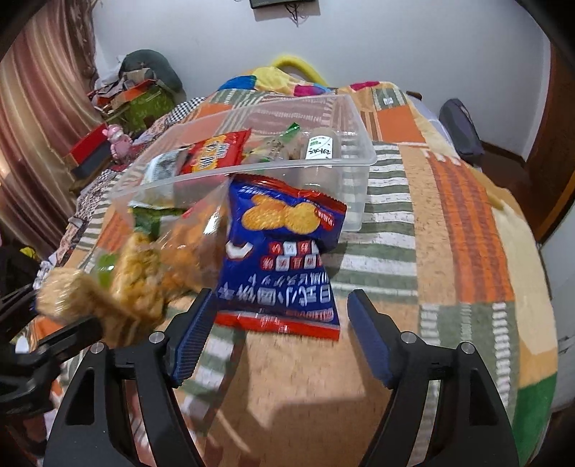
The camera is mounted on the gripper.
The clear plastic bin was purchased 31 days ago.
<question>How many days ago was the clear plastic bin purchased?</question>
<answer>The clear plastic bin was purchased 31 days ago.</answer>
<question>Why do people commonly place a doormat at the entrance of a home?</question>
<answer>People place a doormat at the entrance so that visitors can wipe dirt and moisture from their shoes.</answer>
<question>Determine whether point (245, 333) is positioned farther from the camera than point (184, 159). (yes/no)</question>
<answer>no</answer>
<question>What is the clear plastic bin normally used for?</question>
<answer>Storing and organising items</answer>
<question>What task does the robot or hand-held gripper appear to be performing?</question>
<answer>The gripper appears to be handling packaged items on a bed beside a clear plastic bin.</answer>
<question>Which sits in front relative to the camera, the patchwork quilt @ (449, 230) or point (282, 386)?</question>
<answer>The closer one is point (282, 386).</answer>
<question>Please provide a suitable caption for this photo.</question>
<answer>A black gripper reaches towards snack packages lying in front of a clear storage bin on a colourful bedspread.</answer>
